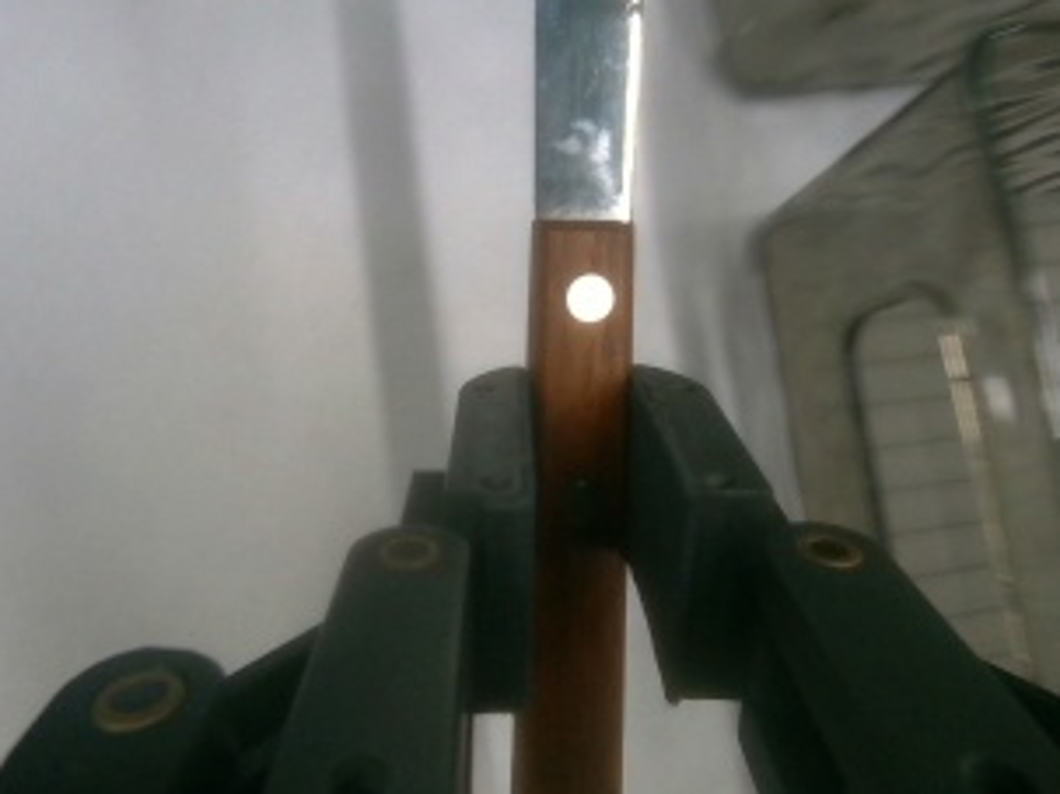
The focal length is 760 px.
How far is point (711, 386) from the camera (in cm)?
18.0
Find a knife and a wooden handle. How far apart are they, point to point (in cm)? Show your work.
Knife: pixel (599, 148), depth: about 8.3 cm
Wooden handle: pixel (568, 725), depth: about 8.8 cm
Gap across the image: about 6.6 cm
Depth gap = 8.8 - 8.3 = 0.5 cm
Total distance = sqrt(gap across the image^2 + depth gap^2) = sqrt(6.6^2 + 0.5^2) = 6.6 cm
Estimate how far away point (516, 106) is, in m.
0.18
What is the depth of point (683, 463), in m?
0.07
